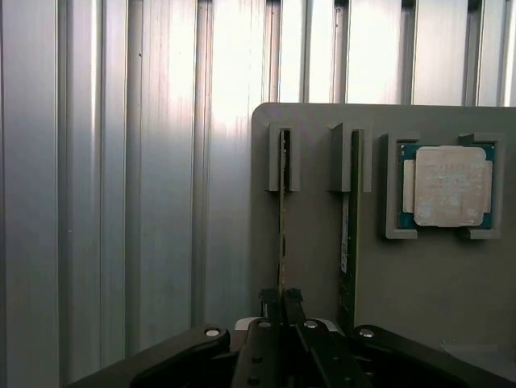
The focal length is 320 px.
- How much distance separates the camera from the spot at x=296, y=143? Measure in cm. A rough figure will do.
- Approximately 16 centimetres
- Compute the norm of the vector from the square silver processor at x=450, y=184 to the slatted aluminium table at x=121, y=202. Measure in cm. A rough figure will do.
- Approximately 18 centimetres
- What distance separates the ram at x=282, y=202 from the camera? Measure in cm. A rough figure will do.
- Approximately 17 centimetres
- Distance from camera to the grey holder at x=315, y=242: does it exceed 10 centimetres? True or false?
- True
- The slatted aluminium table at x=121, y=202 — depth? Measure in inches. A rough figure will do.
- Approximately 7 inches
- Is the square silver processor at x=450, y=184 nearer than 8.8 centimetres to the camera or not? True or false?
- False
